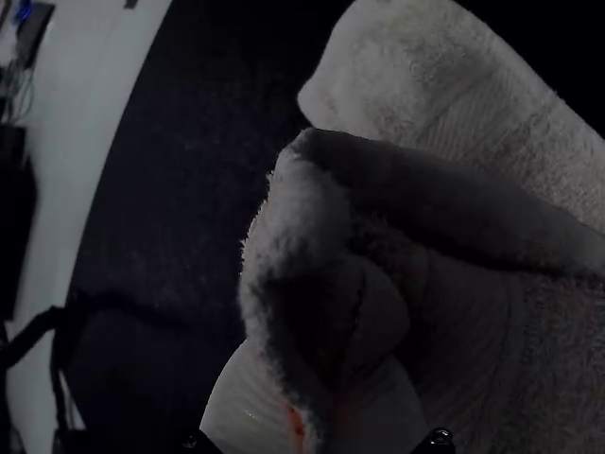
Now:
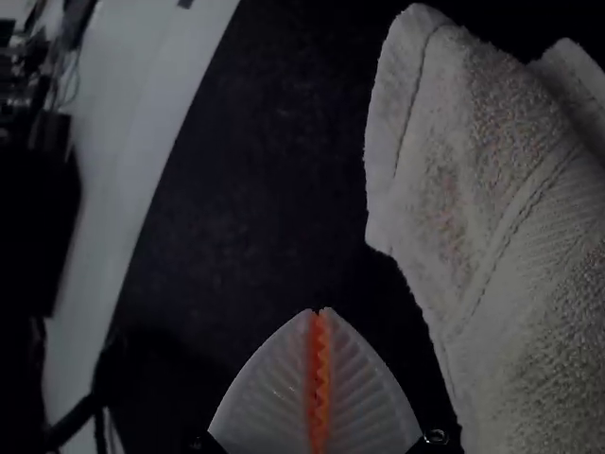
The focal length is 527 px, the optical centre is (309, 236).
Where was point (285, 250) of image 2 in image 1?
[214, 181]
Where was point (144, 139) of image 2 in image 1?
[93, 129]
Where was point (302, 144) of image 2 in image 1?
[227, 92]
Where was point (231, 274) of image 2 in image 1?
[168, 217]
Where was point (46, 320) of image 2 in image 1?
[8, 322]
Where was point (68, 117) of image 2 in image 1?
[23, 130]
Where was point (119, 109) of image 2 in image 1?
[71, 110]
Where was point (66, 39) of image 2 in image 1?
[20, 61]
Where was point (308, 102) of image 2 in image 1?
[232, 59]
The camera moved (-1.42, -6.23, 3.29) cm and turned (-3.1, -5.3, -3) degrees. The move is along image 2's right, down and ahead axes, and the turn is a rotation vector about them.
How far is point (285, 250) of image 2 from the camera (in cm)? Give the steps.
Same point in image 1: (214, 181)
Lens distortion: small
With the camera's turn undone = (214, 181) rotated by (3.1, 5.3, 3) degrees = (267, 149)
Shift in y = 149 - 250 = -101 px
Pixels from centre = 149 - 236 = -87 px
Depth = (focal length · move down - pixels from centre · move ahead) / shift = (527 · (-6.23) - (-87) · 3.29) / (-101) = (-3283.21 - (-286.23)) / (-101) = -2996.98 / (-101) = 29.7 cm
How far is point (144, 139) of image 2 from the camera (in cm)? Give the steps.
Same point in image 1: (93, 129)
Lens distortion: too large to triangulate
Depth ≈ 52.9 cm
